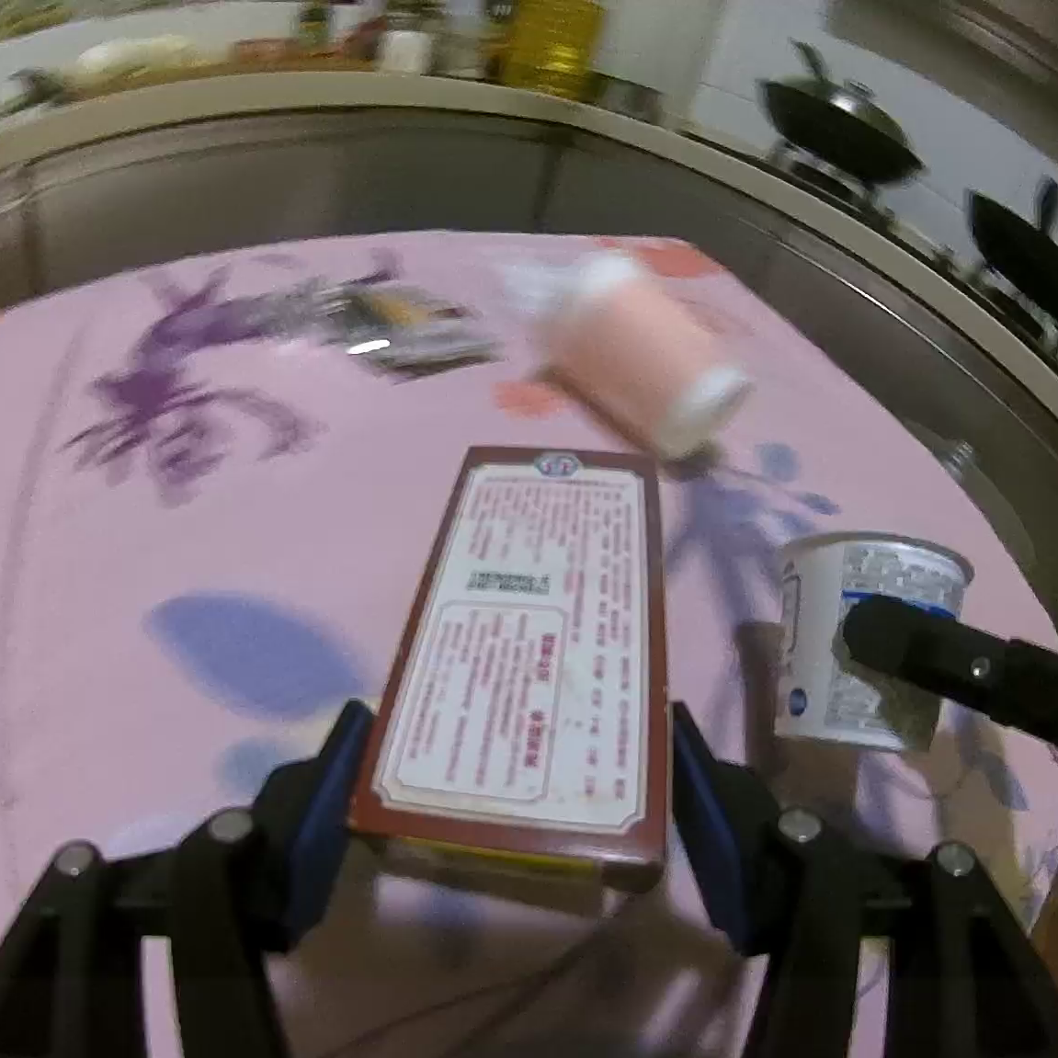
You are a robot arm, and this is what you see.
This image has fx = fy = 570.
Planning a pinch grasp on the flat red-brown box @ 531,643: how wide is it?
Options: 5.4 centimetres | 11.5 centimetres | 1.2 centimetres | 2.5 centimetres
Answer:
5.4 centimetres
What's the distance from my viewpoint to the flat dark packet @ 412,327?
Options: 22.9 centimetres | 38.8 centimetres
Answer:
22.9 centimetres
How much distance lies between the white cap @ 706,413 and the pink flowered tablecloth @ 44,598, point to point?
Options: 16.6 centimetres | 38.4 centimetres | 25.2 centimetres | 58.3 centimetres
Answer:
25.2 centimetres
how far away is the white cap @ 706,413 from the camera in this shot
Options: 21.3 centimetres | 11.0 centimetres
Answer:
21.3 centimetres
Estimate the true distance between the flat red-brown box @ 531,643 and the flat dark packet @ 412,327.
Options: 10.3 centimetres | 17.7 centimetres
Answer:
17.7 centimetres
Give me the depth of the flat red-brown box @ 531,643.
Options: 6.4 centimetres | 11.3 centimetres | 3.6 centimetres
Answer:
11.3 centimetres
